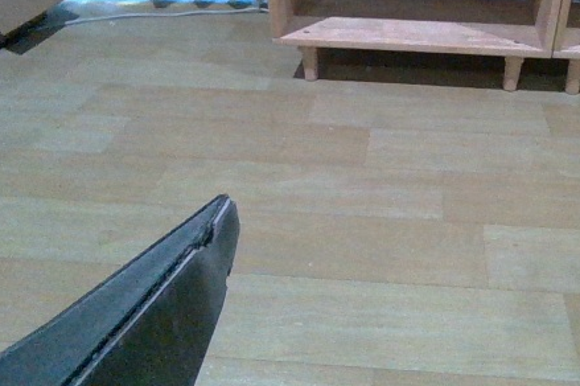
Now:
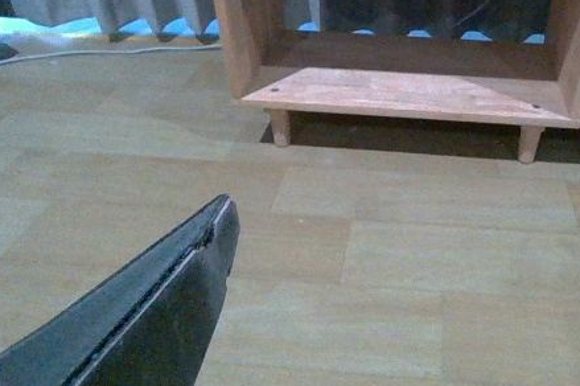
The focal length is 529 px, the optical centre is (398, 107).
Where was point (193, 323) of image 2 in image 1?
on the gripper
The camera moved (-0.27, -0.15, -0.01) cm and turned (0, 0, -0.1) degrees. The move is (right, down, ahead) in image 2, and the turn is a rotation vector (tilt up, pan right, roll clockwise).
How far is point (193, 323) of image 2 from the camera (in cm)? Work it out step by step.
Match in image 1: it moves with the camera, so can't triangulate
Depth by eye ≈ 8.4 cm
